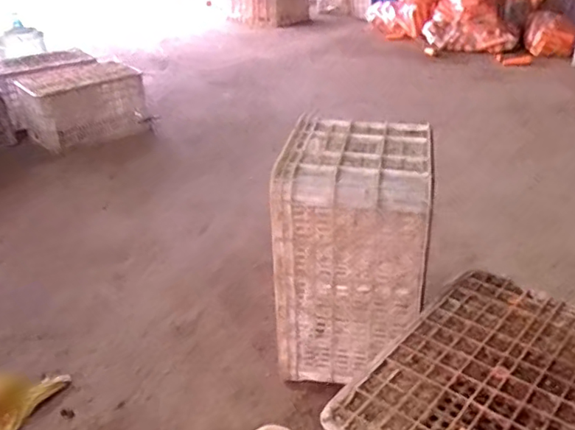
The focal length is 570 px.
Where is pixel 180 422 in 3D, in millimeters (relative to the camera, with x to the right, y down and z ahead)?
(-212, 413, 1128)

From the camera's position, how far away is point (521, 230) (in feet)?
5.575

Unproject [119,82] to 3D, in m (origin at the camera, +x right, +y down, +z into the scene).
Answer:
(-0.727, -0.571, 2.445)

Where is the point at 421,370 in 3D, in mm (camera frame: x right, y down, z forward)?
(208, 242, 881)

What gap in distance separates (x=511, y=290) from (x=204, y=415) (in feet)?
2.102

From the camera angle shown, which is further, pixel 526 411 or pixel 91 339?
pixel 91 339

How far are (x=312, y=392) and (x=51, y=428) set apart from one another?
1.731ft

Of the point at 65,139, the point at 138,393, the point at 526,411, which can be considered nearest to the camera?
the point at 526,411

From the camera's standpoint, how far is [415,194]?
969mm

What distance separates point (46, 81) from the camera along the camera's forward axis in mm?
2276

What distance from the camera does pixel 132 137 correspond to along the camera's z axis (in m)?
2.402

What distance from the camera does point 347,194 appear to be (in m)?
0.991

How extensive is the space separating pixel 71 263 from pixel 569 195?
5.198 ft

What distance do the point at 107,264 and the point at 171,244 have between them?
189mm

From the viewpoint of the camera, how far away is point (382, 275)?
106.1cm

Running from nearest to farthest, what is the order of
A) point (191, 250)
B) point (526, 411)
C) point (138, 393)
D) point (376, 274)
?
point (526, 411) < point (376, 274) < point (138, 393) < point (191, 250)

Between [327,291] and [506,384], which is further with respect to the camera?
[327,291]

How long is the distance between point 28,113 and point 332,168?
1930 mm

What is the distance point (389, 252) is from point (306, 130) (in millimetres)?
308

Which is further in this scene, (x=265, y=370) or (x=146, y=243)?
(x=146, y=243)

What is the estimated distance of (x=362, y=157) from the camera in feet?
3.493

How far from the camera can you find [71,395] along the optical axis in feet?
3.956

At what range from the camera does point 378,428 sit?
789 millimetres
